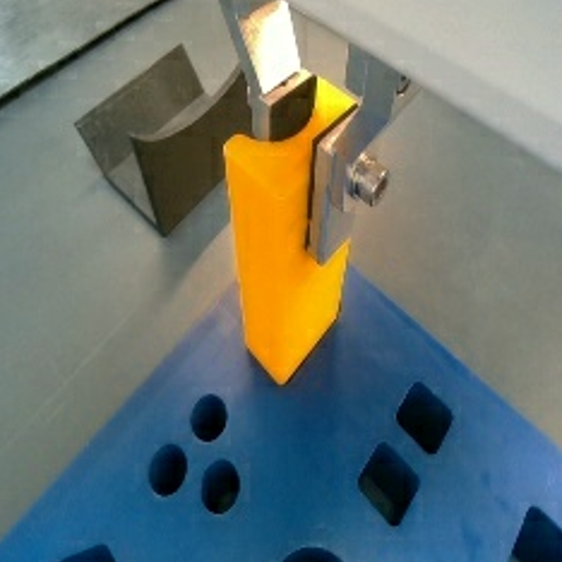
Which is closer: point (x=128, y=428), point (x=469, y=142)?
point (x=128, y=428)
Which is closer: point (x=443, y=224), point (x=399, y=397)?
point (x=399, y=397)
Which is closer: point (x=123, y=330), point (x=378, y=428)?
point (x=378, y=428)
So how far away from us is point (x=66, y=359) in this picture?
10.2 in
How much distance lies between point (x=399, y=397) and point (x=128, y=428), point to point?
5.5 in
